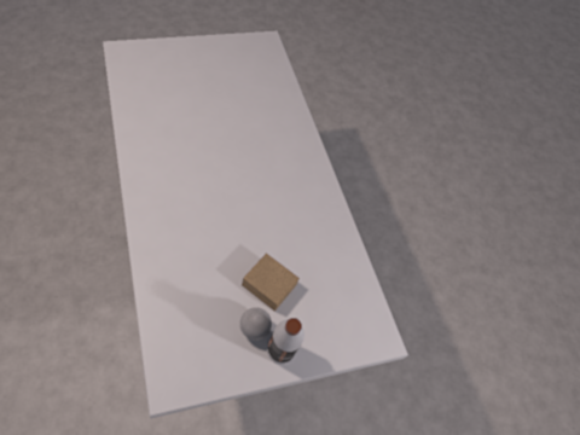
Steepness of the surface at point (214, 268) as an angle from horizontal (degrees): 0 deg
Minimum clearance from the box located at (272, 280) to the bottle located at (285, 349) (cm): 5.7 cm
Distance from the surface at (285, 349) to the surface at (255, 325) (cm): 8.8 cm
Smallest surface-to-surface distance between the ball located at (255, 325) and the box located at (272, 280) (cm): 2.6 cm
